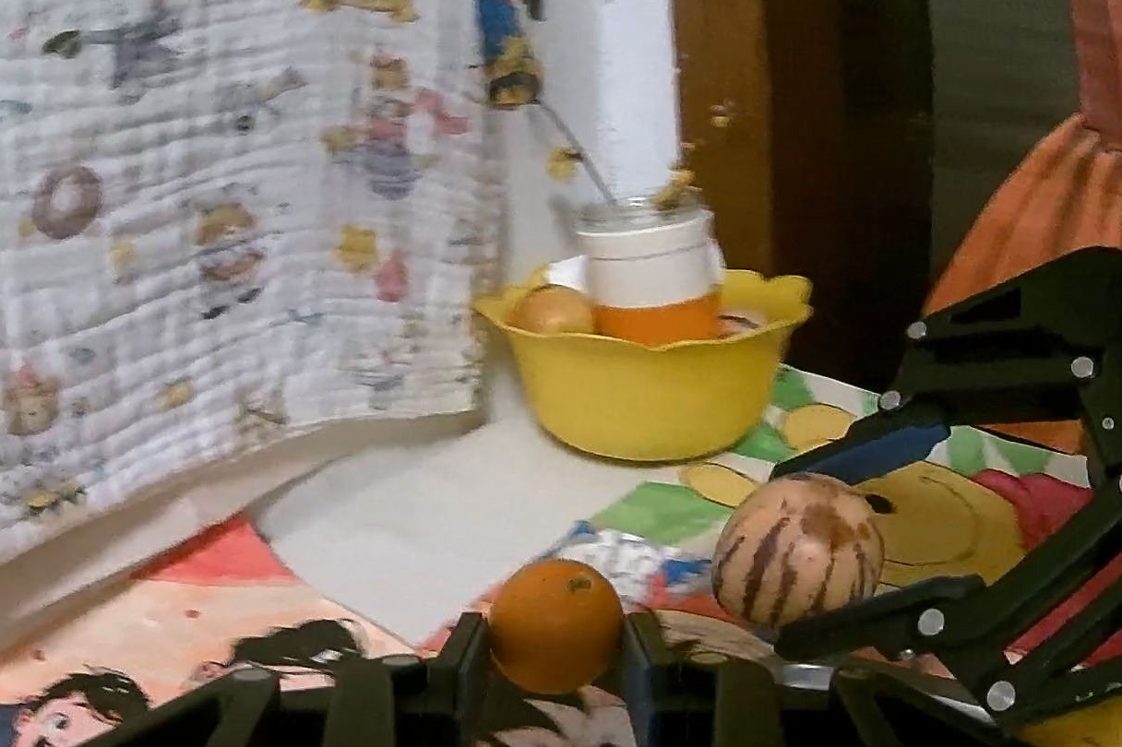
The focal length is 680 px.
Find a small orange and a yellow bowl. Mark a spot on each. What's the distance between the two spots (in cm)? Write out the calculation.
Small orange: pixel (557, 624), depth: about 15.9 cm
Yellow bowl: pixel (645, 398), depth: about 39.2 cm
Offset in the image plane: about 9.2 cm
Depth offset = 39.2 - 15.9 = 23.3 cm
Straight-line distance = sqrt(offset in the image plane^2 + depth offset^2) = sqrt(9.2^2 + 23.3^2) = 25.1 cm
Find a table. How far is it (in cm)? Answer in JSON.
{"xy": [400, 527], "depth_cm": 39.6}
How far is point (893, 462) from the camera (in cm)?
19.4
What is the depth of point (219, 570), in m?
0.350
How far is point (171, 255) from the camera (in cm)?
28.1
